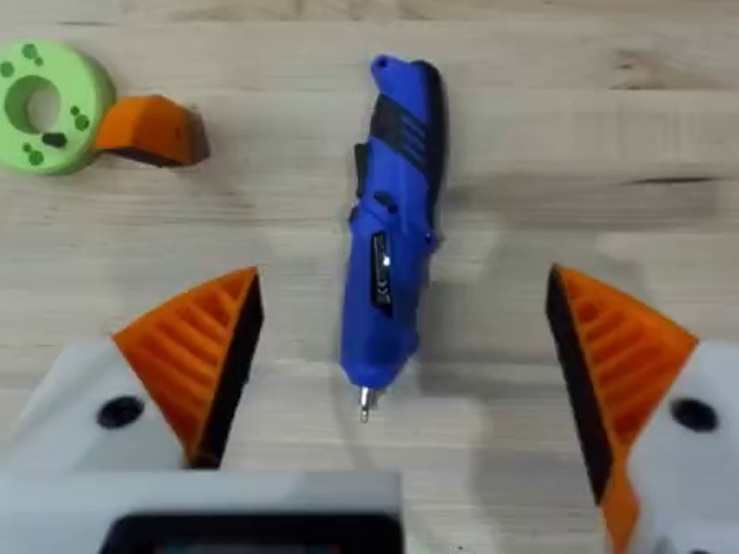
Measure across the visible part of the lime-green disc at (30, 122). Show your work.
Physical span ≈ 8.5 cm
Edge pixels: (13, 166), (61, 45)
Span in pixels = √((61 - 13)² + (166 - 45)²) = 130 px
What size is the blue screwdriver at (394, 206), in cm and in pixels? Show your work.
Physical span ≈ 21.9 cm
Edge pixels: (374, 404), (410, 62)
Span in pixels = √((410 - 374)² + (404 - 62)²) = 344 px
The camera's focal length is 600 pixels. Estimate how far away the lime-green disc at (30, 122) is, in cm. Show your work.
Depth = focal length · physical span / span in pixels = 600 · 8.5 / 130 = 39.2 cm
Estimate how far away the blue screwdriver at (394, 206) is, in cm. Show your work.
Depth = focal length · physical span / span in pixels = 600 · 21.9 / 344 = 38.2 cm
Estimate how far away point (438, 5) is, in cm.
39.0
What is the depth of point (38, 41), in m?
0.385
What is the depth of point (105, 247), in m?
0.407
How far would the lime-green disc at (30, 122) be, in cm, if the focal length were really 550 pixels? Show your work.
Depth = focal length · physical span / span in pixels = 550 · 8.5 / 130 = 36.0 cm
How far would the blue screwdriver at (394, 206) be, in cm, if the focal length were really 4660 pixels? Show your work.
Depth = focal length · physical span / span in pixels = 4660 · 21.9 / 344 = 296.7 cm
